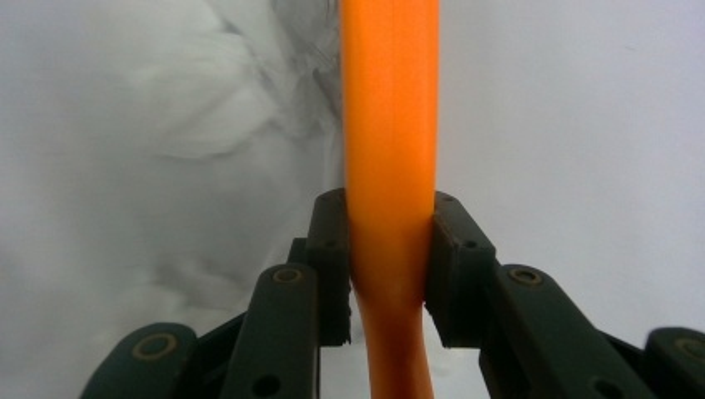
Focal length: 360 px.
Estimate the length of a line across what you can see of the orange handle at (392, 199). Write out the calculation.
Real size ~ 2.1 cm
Edges: (348, 199), (433, 199)
Size in the image = 433 - 348 = 85 px
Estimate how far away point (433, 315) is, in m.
0.088
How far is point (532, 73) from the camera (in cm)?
16.2
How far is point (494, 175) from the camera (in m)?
0.165
